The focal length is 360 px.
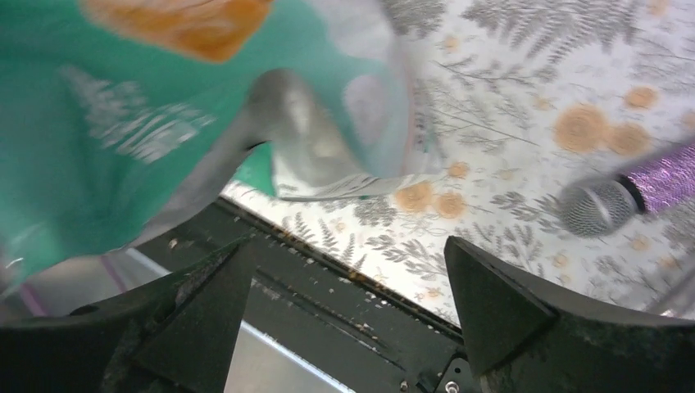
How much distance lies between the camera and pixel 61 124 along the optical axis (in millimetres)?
103

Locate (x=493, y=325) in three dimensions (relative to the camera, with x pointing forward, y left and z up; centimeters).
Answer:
(9.9, -4.0, -3.5)

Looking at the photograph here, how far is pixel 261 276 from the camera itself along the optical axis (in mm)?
451

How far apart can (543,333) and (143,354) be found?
83 millimetres

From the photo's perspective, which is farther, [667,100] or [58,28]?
[667,100]

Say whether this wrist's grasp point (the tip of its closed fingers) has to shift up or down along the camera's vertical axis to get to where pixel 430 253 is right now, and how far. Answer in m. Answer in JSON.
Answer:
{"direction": "down", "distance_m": 0.040}

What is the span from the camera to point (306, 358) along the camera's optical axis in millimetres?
438

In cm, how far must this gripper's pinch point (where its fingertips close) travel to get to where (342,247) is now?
27.2

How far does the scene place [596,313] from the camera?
0.225 feet

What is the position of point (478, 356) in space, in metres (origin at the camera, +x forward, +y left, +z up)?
(0.112, -0.040, -0.050)

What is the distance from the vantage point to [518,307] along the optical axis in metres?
0.084

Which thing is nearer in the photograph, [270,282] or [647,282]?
[647,282]

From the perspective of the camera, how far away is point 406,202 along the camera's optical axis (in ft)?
1.291

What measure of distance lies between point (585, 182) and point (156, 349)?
0.381 metres

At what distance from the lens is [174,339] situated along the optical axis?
8.4cm

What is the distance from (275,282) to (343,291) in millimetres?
90

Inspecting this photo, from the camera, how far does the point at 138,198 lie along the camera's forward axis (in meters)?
0.102

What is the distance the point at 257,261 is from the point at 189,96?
340 millimetres

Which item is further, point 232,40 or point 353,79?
point 353,79

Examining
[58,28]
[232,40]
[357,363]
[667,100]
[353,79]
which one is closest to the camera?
[58,28]

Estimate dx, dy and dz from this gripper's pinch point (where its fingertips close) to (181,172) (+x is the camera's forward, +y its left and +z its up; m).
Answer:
(-0.037, 0.053, 0.027)

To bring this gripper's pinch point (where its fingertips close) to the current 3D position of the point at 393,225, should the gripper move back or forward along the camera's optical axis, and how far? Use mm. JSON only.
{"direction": "forward", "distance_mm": 250}

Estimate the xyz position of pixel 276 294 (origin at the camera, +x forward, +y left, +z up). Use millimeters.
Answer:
(447, 94, -118)

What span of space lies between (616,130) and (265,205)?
1.255 ft

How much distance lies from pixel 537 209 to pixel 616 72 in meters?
0.145

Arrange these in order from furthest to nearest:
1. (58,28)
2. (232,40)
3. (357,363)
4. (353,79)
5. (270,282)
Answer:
(270,282)
(357,363)
(353,79)
(232,40)
(58,28)

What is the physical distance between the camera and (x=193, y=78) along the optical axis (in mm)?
147
